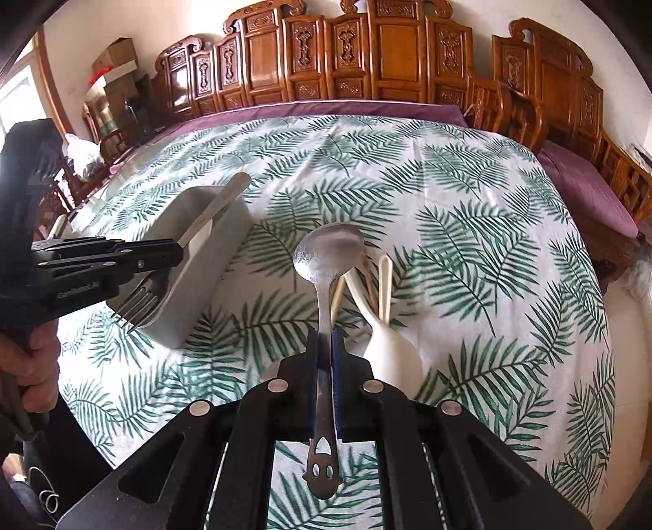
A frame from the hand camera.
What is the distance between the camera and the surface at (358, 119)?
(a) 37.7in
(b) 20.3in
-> b
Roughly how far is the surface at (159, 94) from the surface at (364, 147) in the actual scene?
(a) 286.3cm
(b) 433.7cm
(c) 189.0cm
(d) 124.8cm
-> c
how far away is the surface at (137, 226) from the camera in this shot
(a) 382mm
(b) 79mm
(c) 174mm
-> a
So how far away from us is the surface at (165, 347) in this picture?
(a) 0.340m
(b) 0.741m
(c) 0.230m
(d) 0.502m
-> c
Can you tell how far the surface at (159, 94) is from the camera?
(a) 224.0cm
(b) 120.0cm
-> b
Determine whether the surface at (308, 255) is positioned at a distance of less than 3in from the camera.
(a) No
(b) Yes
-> a
